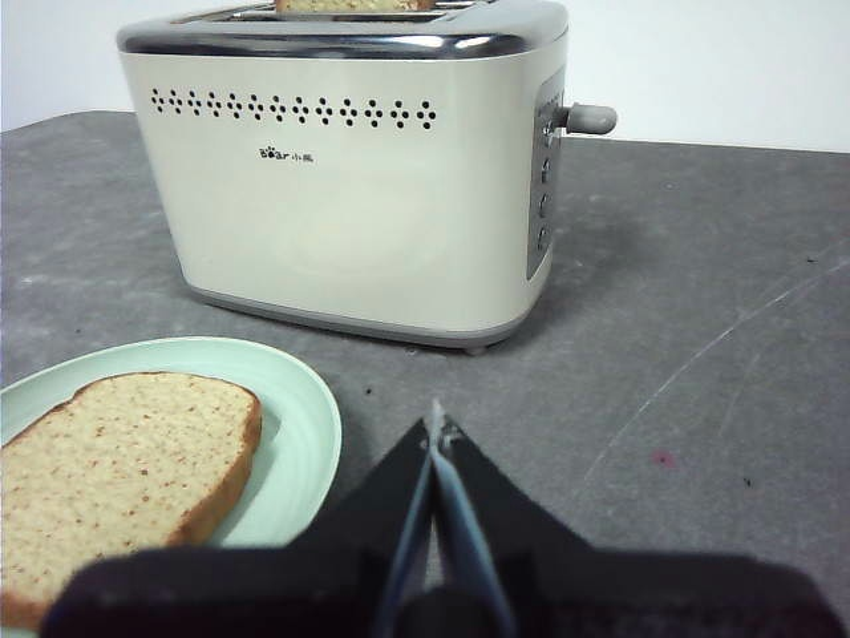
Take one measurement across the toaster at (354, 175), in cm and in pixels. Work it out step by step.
Physical size ~ 24.3 cm
Edges: (154, 175), (557, 175)
Apparent size = 557 - 154 = 403 px
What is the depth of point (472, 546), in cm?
8.7
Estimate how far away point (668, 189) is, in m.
0.585
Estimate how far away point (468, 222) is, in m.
0.310
